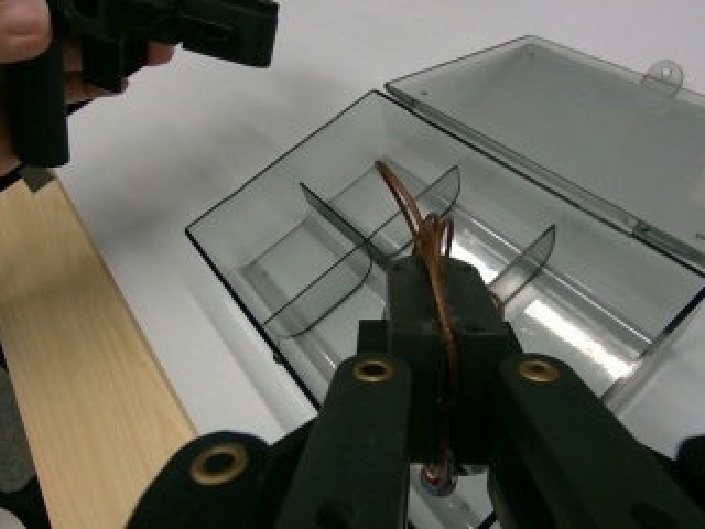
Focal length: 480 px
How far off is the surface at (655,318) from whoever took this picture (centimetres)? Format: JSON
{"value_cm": 18.6}
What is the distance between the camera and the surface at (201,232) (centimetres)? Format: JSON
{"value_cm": 23.9}
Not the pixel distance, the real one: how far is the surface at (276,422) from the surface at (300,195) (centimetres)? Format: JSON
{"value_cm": 11.8}
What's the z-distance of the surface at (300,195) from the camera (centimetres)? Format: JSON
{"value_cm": 26.4}
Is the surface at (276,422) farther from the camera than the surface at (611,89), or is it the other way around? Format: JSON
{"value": "surface at (611,89)"}
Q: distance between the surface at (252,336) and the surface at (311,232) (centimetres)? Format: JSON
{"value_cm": 6.5}
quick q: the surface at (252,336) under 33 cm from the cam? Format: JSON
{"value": true}
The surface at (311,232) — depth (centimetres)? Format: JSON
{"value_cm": 26.9}
